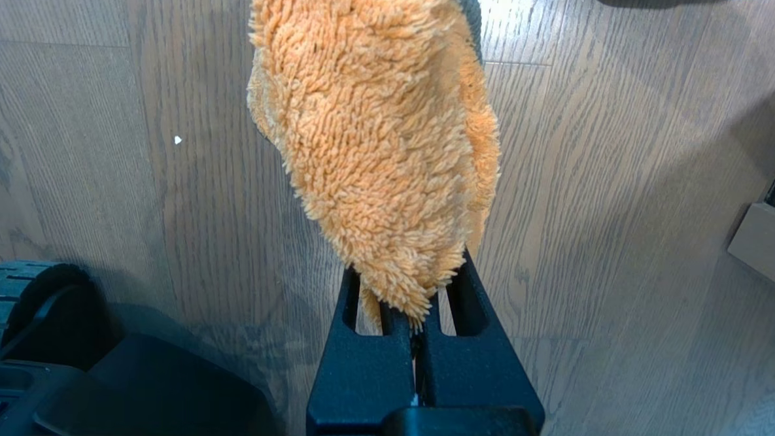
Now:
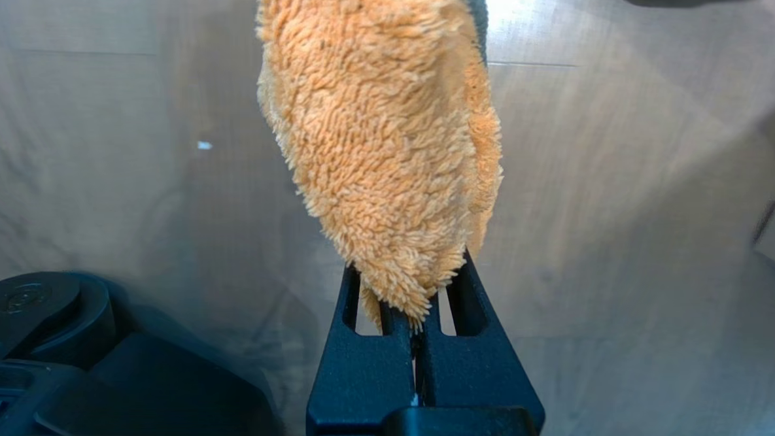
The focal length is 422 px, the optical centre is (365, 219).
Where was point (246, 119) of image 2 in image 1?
[221, 114]
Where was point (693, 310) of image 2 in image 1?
[668, 311]
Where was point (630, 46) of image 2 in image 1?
[604, 46]
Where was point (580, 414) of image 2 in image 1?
[557, 414]
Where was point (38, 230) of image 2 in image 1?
[11, 223]
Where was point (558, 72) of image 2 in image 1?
[532, 71]
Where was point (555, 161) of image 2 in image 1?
[530, 161]
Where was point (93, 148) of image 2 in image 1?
[66, 140]
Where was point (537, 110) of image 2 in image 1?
[512, 109]
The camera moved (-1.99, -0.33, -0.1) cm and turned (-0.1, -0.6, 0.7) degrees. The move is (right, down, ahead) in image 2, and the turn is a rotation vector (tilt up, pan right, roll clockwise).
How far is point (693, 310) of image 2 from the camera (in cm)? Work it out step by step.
Match in image 1: (668, 311)
Lens distortion: small
Corrected for the turn = (668, 311) rotated by (0.1, 0.6, -0.7) degrees = (676, 307)
Shift in x = 676 − 693 = -17 px
Pixels from centre = 676 − 365 = 311 px
Depth = (focal length × move right − pixels from centre × move ahead) ÷ shift = (422 × (-1.99) − 311 × (-0.1)) ÷ (-17) = (-839.78 − (-31.1)) ÷ (-17) = -808.68 ÷ (-17) = 47.6 cm
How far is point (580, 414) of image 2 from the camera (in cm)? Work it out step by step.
Match in image 1: (557, 414)
Lens distortion: small
Corrected for the turn = (557, 414) rotated by (0.1, 0.6, -0.7) degrees = (565, 412)
Shift in x = 565 − 580 = -15 px
Pixels from centre = 565 − 365 = 200 px
Depth = (focal length × move right − pixels from centre × move ahead) ÷ shift = (422 × (-1.99) − 200 × (-0.1)) ÷ (-15) = (-839.78 − (-20)) ÷ (-15) = -819.78 ÷ (-15) = 54.7 cm
